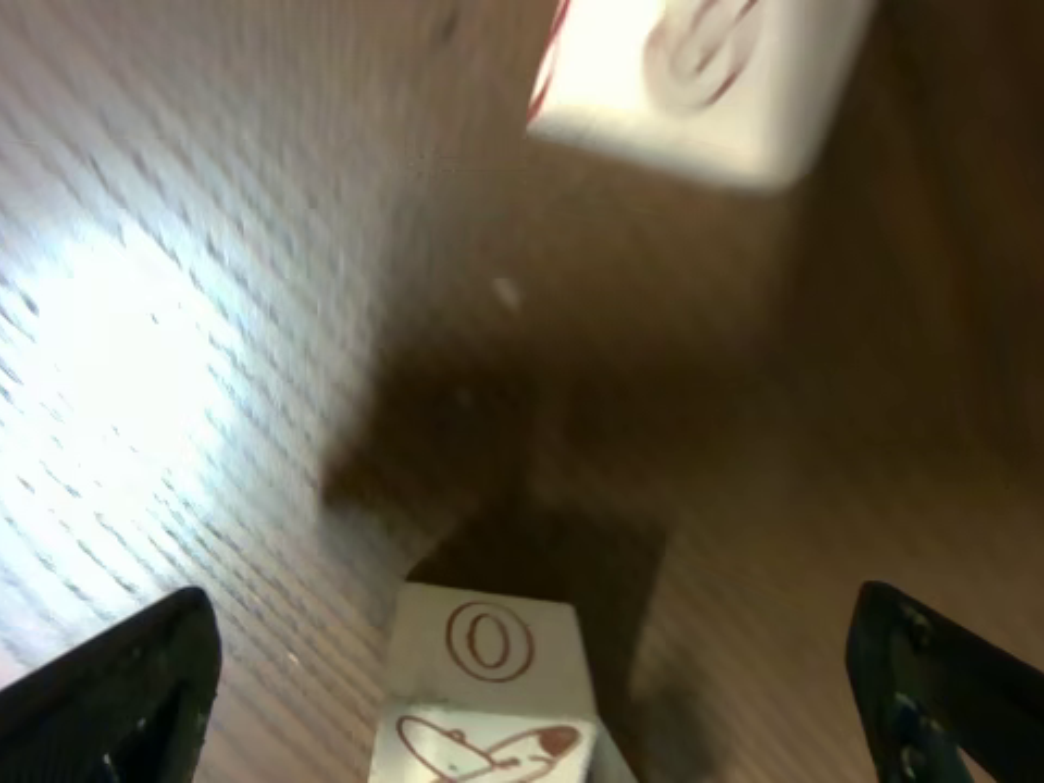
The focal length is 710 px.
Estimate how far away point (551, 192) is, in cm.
10.7
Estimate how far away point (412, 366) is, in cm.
11.3
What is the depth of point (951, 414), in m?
0.122
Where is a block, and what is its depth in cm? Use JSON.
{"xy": [490, 721], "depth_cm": 9.7}
